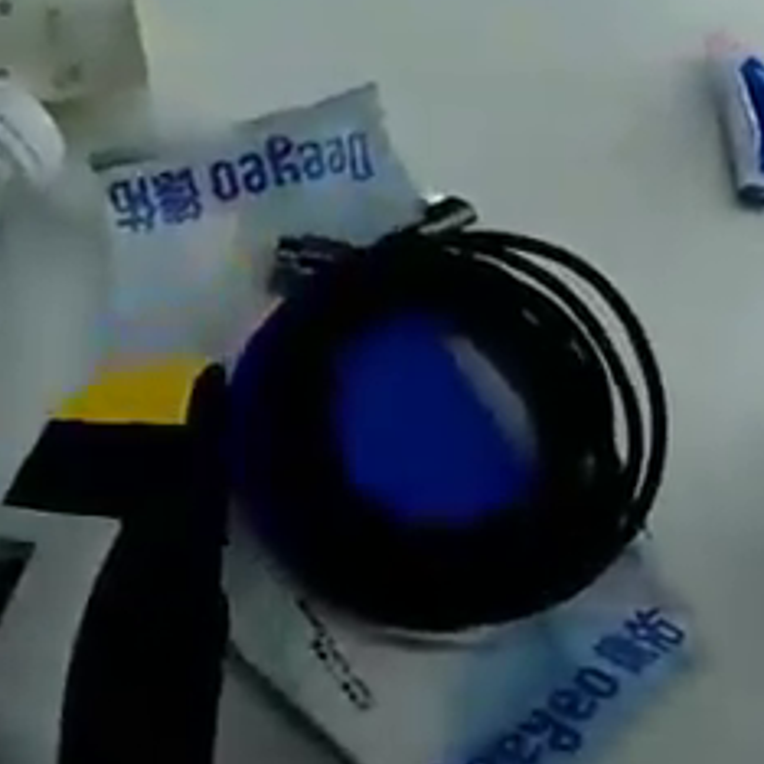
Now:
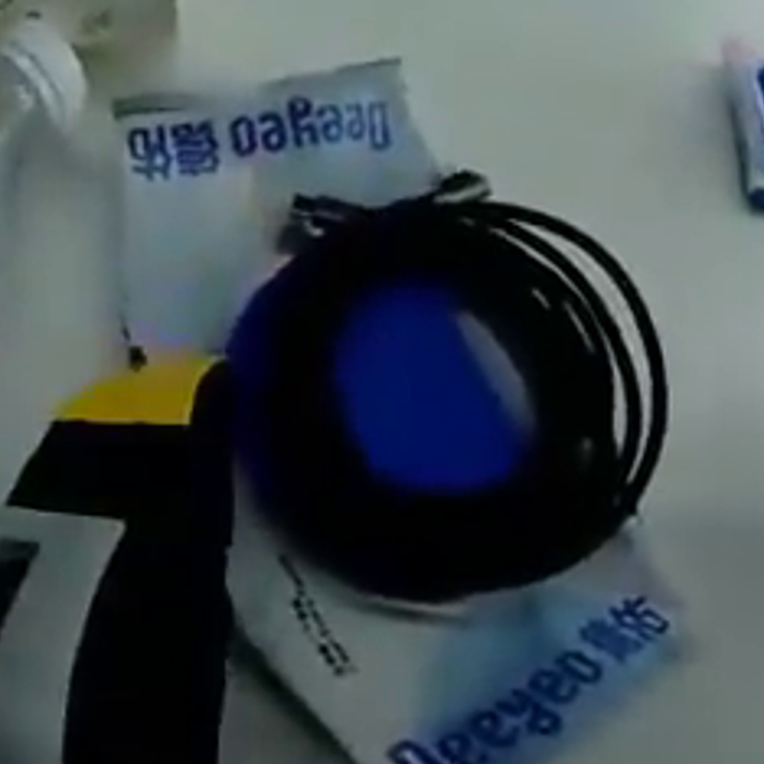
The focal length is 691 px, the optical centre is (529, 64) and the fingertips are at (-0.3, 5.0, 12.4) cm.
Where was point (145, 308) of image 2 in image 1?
[139, 358]
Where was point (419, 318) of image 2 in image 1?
[413, 348]
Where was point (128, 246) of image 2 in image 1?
[118, 300]
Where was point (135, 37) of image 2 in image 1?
[106, 88]
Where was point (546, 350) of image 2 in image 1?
[542, 371]
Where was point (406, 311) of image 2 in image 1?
[400, 343]
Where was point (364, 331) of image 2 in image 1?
[359, 366]
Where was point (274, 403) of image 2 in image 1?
[274, 446]
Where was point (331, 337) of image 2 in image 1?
[327, 375]
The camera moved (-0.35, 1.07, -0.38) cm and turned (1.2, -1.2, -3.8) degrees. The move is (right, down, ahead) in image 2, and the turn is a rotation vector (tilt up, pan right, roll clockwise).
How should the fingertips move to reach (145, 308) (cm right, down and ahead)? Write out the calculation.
Same point in image 1: (139, 358)
Lens distortion: too large to triangulate
Depth by eye ≈ 15.7 cm
Right of the camera ≈ -10.4 cm
Down from the camera ≈ 6.6 cm
Offset = (right, down, depth) - fingertips = (-10.4, 6.6, 15.7) - (-0.3, 5.0, 12.4) = (-10.1, 1.6, 3.3) cm
Is that point where the fingertips would close? no
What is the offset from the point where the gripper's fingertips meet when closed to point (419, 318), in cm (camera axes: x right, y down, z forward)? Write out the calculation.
Same point in image 1: (413, 348)
Lens distortion: too large to triangulate
Depth by eye ≈ 18.5 cm
Right of the camera ≈ -3.1 cm
Down from the camera ≈ 7.2 cm
Offset = (right, down, depth) - fingertips = (-3.1, 7.2, 18.5) - (-0.3, 5.0, 12.4) = (-2.8, 2.2, 6.1) cm
Is that point where the fingertips would close? no
